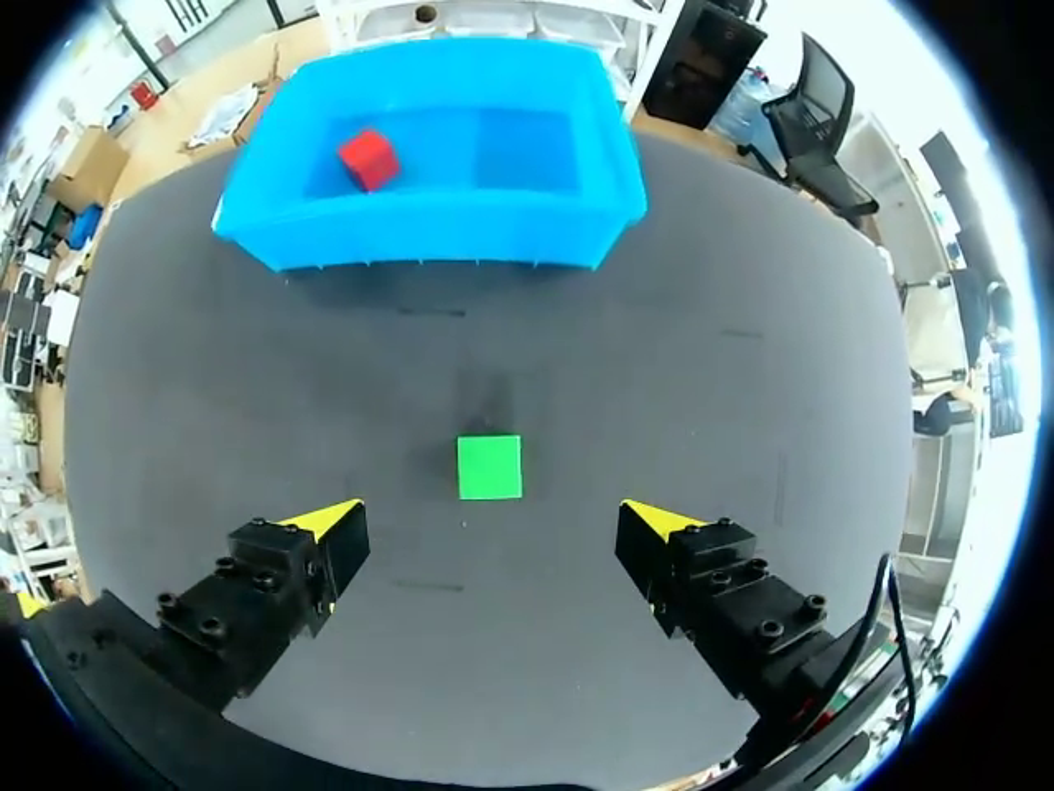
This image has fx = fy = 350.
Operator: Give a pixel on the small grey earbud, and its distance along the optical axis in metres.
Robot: no small grey earbud in this image
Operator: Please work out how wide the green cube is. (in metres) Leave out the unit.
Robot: 0.029
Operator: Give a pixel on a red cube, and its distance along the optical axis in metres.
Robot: <371, 159>, 0.172 m
